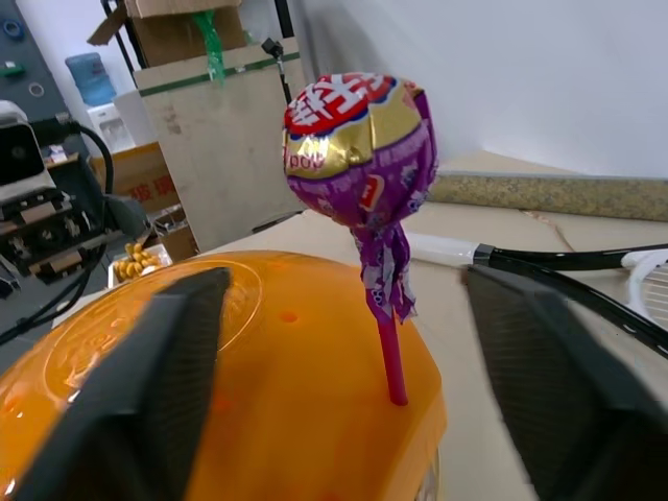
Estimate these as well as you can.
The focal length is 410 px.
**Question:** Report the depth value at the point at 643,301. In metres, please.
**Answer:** 0.342 m.

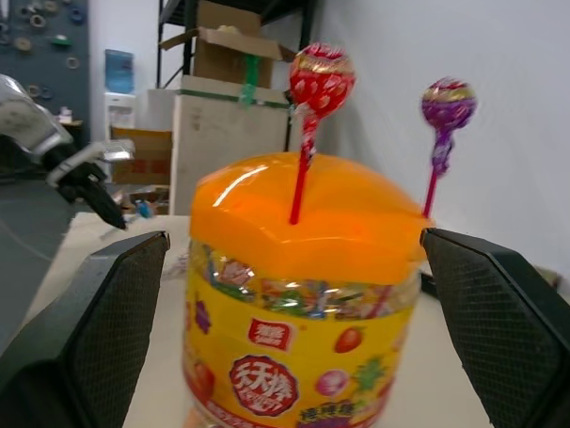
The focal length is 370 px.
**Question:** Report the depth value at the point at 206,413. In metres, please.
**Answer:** 0.203 m.

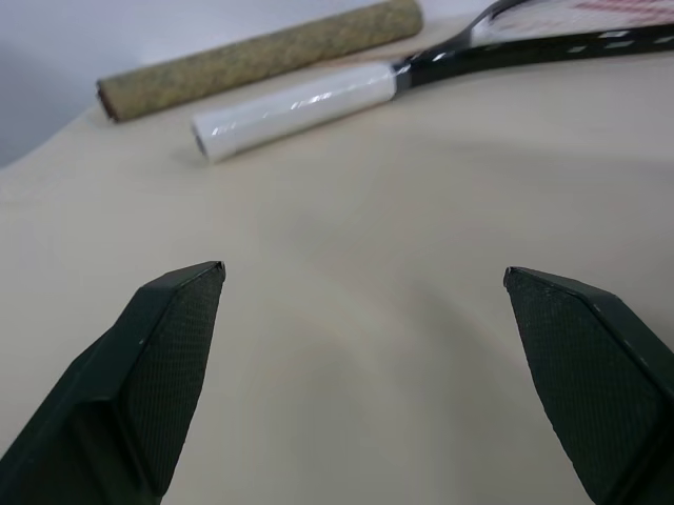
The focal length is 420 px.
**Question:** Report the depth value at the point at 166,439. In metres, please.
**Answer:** 0.068 m.

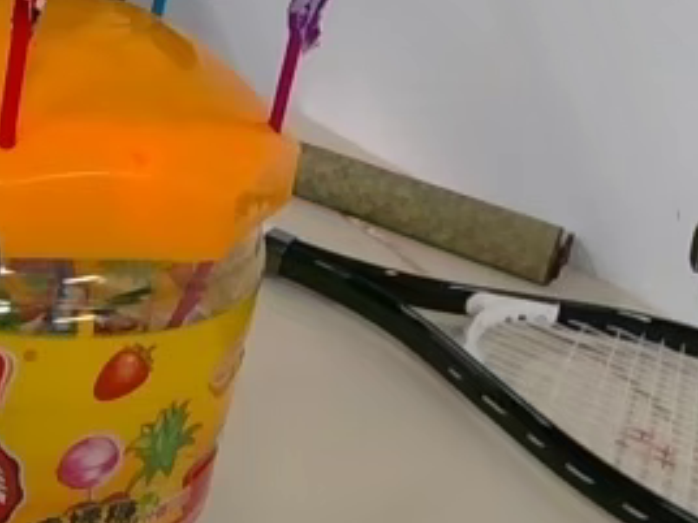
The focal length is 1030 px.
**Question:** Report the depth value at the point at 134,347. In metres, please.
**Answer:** 0.241 m.

